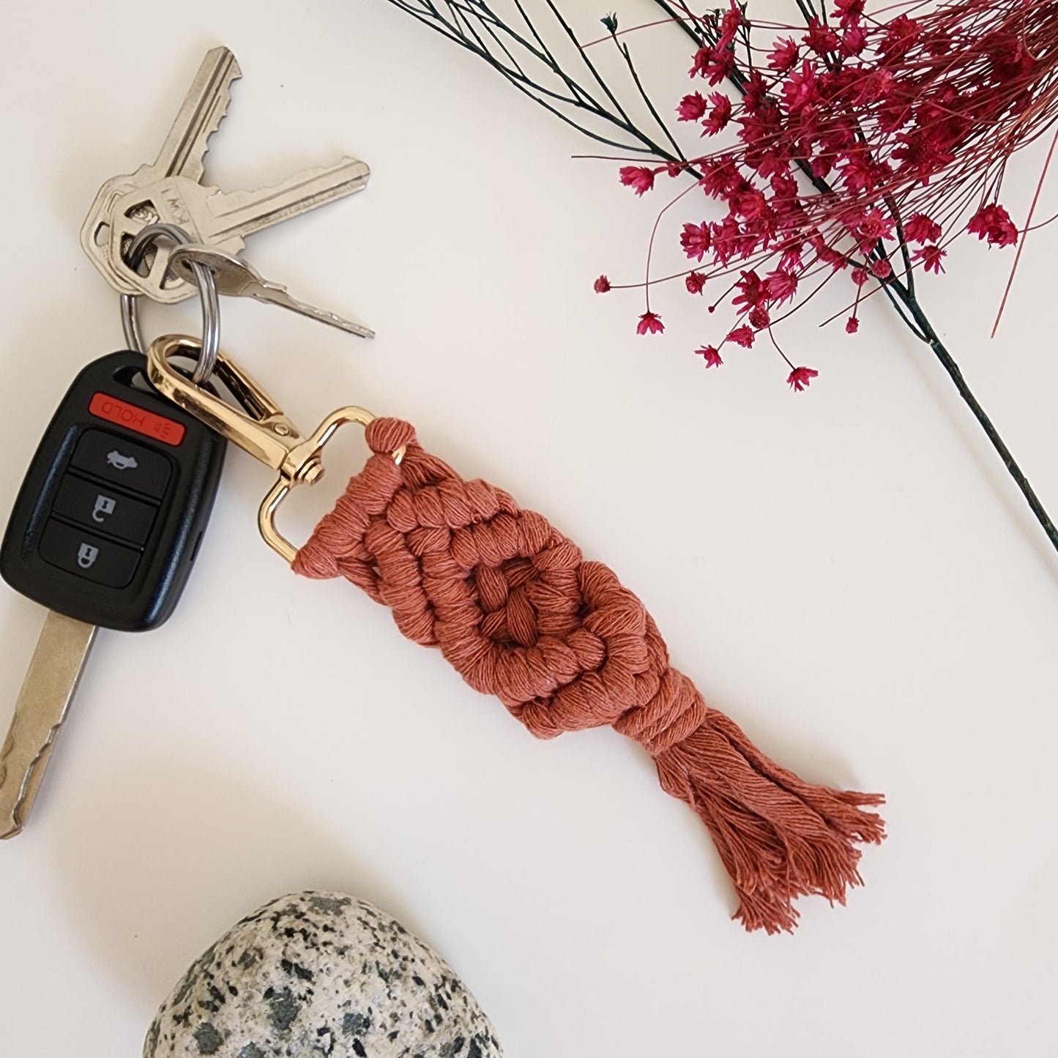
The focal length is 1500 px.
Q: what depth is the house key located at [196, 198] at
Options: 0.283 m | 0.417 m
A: 0.283 m
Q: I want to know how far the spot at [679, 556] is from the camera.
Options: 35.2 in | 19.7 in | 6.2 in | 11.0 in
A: 11.0 in
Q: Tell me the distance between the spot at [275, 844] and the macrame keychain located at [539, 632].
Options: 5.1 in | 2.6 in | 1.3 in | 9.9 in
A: 2.6 in
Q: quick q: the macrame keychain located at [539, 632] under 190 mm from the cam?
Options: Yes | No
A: No
